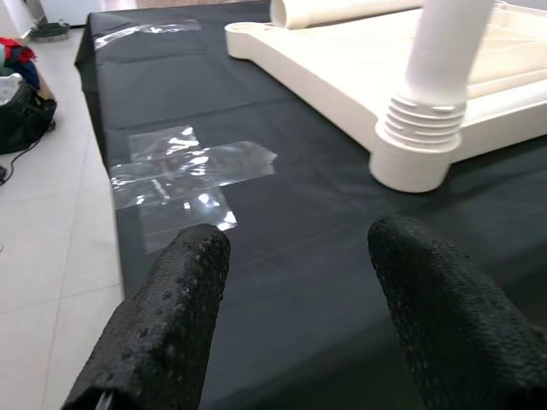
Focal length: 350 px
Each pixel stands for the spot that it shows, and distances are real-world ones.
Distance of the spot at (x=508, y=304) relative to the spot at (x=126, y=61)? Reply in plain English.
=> Measured in 3D, the distance from the spot at (x=126, y=61) to the spot at (x=508, y=304) is 48.6 cm.
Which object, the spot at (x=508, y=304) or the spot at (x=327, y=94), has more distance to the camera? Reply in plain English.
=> Of the spot at (x=508, y=304) and the spot at (x=327, y=94), the camera is farther from the spot at (x=327, y=94).
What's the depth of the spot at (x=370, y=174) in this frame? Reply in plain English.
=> The estimated depth of the spot at (x=370, y=174) from the camera is 26.6 cm.
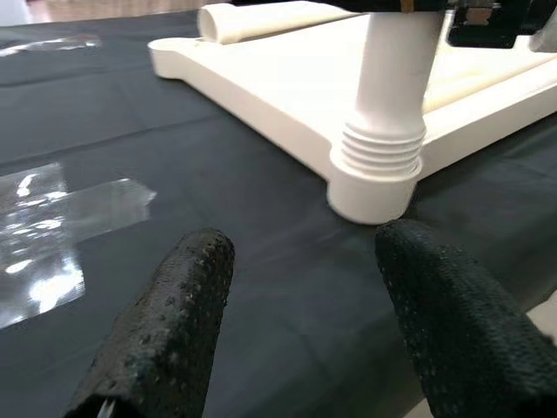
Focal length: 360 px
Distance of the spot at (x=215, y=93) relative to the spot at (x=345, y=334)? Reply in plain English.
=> Measured in 3D, the distance from the spot at (x=345, y=334) to the spot at (x=215, y=93) is 27.8 cm.
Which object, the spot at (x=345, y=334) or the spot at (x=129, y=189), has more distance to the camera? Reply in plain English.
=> Of the spot at (x=345, y=334) and the spot at (x=129, y=189), the camera is farther from the spot at (x=129, y=189).
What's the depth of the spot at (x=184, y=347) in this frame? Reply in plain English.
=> The estimated depth of the spot at (x=184, y=347) from the camera is 6.0 cm.
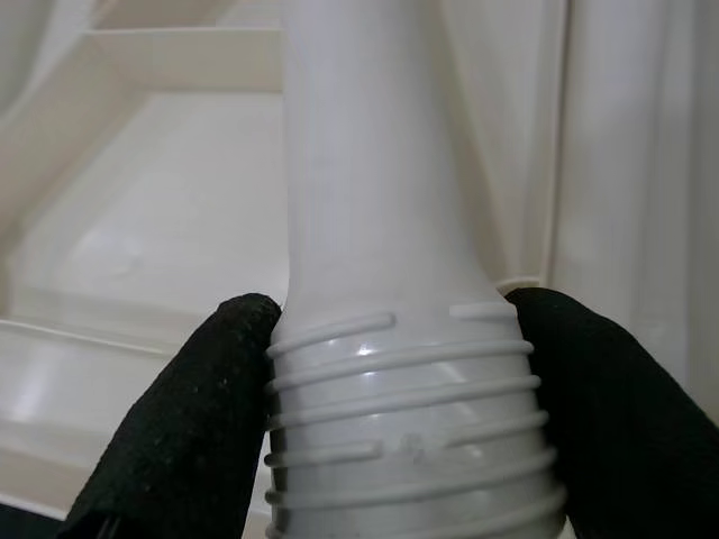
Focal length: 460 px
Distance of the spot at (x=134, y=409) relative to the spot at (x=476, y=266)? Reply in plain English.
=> Measured in 3D, the distance from the spot at (x=476, y=266) to the spot at (x=134, y=409) is 6.2 cm.
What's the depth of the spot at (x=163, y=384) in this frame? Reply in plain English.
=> The estimated depth of the spot at (x=163, y=384) from the camera is 6.7 cm.
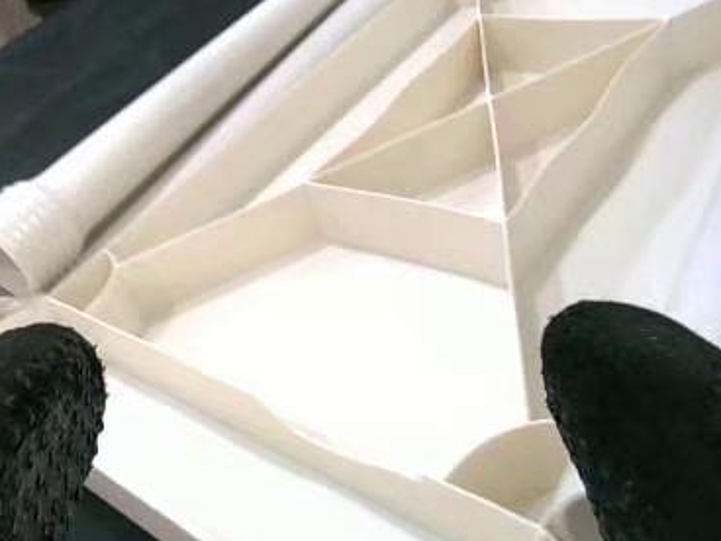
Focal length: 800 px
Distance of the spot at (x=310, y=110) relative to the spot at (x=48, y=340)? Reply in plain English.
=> Measured in 3D, the distance from the spot at (x=48, y=340) to the spot at (x=310, y=110) is 35.7 cm.
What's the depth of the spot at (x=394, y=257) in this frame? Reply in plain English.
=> The estimated depth of the spot at (x=394, y=257) from the camera is 33.6 cm.
